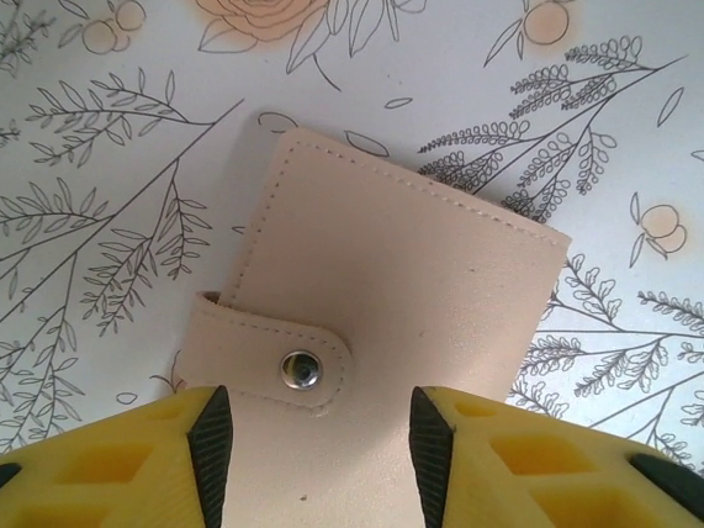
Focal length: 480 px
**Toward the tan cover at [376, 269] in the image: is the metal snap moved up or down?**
up

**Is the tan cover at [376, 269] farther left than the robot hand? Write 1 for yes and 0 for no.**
0

